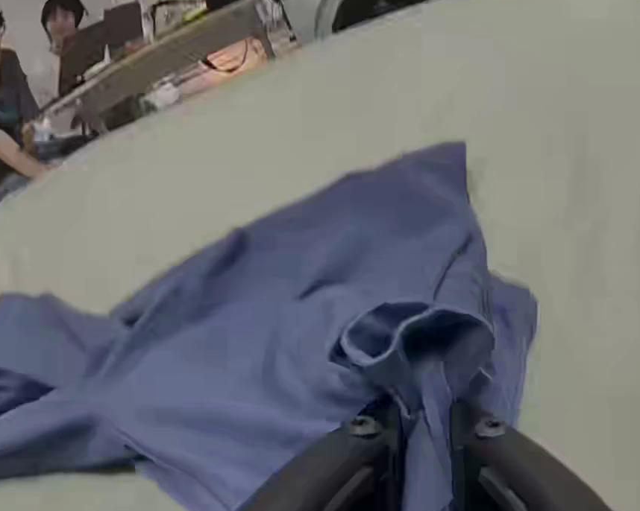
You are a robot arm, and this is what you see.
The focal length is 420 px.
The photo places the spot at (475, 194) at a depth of 265 mm.
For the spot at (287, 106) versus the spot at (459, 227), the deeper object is the spot at (287, 106).
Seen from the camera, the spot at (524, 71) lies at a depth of 385 mm.
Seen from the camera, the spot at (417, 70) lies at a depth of 503 mm.
